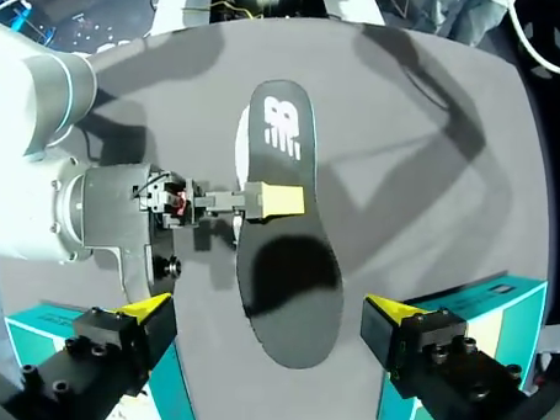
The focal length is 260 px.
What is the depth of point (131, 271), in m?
0.163
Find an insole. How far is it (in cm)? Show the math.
Position in the image: (288, 245)
Edge pixels: (238, 233), (320, 219)
Size in pixels = √((320 - 238)² + (233 - 219)²) = 83 px
Physical size ≈ 6.8 cm
Depth = focal length · physical size / size in pixels = 260 · 6.8 / 83 = 21.3 cm
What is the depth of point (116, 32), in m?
1.230
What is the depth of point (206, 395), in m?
0.406
